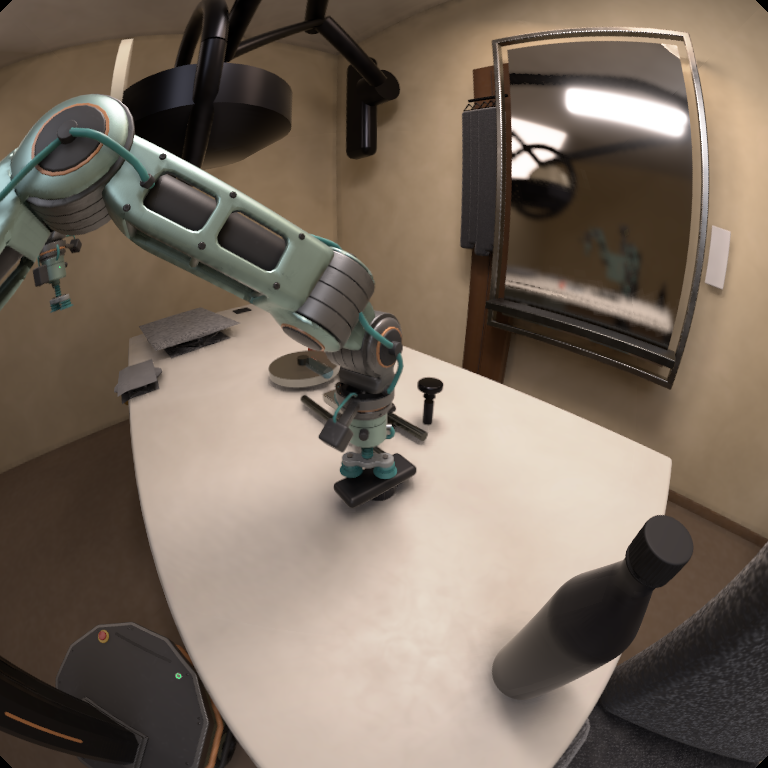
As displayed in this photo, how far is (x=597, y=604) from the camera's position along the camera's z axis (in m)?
0.123

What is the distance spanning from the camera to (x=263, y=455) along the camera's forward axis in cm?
52.6

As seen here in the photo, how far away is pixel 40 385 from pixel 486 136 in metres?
3.249

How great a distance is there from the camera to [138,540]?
1081 millimetres

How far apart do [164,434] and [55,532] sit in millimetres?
1544

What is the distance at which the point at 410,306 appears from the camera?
2.364 m

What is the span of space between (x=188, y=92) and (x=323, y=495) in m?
0.960

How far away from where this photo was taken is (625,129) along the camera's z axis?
30.23 inches

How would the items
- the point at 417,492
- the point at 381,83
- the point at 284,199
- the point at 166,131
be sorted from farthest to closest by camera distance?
the point at 284,199 > the point at 381,83 > the point at 166,131 > the point at 417,492

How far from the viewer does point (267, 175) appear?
207.1 cm

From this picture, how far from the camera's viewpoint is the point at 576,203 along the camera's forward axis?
1096 millimetres

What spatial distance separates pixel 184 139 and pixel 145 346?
82.7 cm

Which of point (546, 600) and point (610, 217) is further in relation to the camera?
point (610, 217)

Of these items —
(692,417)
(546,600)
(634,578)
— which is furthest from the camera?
(692,417)

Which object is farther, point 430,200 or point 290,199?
point 290,199

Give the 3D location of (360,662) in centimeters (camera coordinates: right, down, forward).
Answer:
(-2.3, 27.7, 23.6)

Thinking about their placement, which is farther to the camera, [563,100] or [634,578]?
[563,100]

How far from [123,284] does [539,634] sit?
2.587 meters

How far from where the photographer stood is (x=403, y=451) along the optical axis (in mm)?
544

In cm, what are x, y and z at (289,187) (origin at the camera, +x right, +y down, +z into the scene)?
(-77.9, -162.0, 223.9)

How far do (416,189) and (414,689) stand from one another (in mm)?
2385

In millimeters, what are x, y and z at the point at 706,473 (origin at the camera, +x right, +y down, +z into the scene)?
(1711, 475, 1046)

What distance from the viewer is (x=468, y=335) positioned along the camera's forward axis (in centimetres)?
194.0
